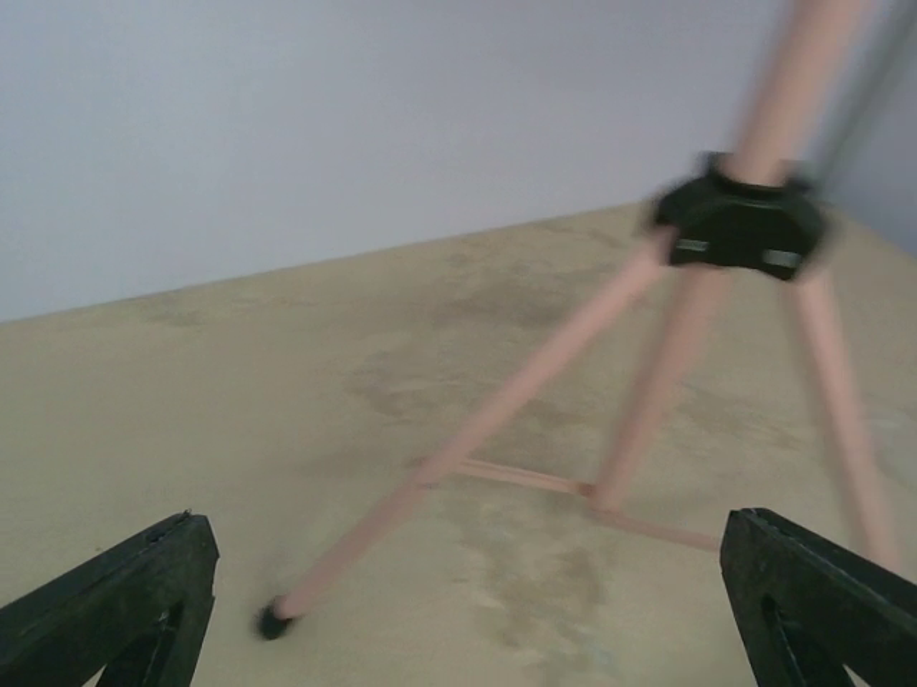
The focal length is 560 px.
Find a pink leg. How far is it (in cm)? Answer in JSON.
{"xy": [810, 296], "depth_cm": 19.9}
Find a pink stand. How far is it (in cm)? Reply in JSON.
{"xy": [823, 25], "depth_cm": 15.8}
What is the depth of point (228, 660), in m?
0.32
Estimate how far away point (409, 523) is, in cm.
38.3
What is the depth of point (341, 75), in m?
0.47
